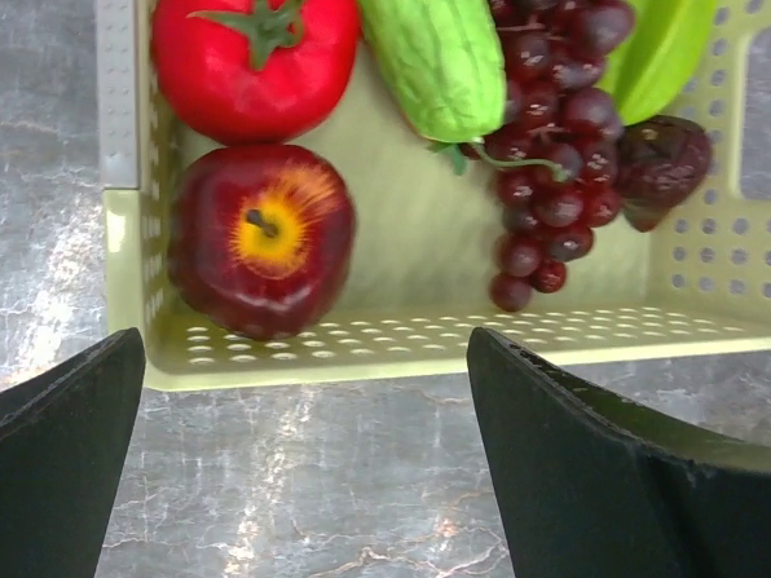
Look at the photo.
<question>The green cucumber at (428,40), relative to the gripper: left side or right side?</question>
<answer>My answer: right.</answer>
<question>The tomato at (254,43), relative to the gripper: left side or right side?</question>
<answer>My answer: left.</answer>
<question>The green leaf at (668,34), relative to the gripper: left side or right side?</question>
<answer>My answer: right.</answer>
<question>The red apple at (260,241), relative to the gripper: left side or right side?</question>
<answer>My answer: left.</answer>
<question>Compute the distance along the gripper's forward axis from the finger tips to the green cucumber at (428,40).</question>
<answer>10.8 centimeters.</answer>
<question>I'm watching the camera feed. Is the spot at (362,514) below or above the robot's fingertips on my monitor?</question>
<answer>In the picture, the spot at (362,514) is below the robot's fingertips.</answer>
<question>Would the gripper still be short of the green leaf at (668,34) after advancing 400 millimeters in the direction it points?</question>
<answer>no</answer>
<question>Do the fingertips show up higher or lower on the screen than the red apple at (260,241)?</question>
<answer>In the 2D image, the fingertips appear lower than the red apple at (260,241).</answer>
